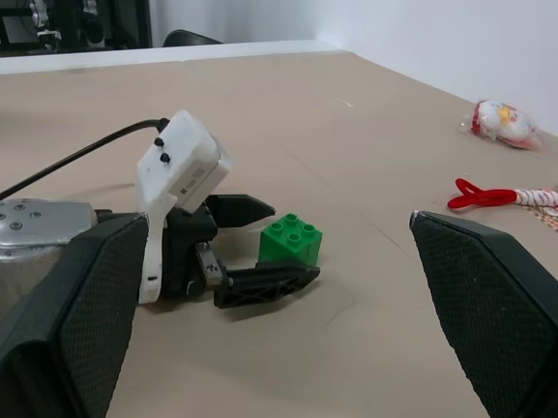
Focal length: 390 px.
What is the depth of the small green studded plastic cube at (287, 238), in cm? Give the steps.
Physical span ≈ 4.0 cm
Opposite edges: (260, 236), (320, 241)
Apparent span = √((320 − 260)² + (241 − 236)²) = 60 px
Depth = focal length × physical span / apparent span = 390 × 4.0 / 60 = 26.0 cm
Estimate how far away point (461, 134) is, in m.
0.499
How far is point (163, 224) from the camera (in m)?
0.210
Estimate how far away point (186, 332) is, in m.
0.233
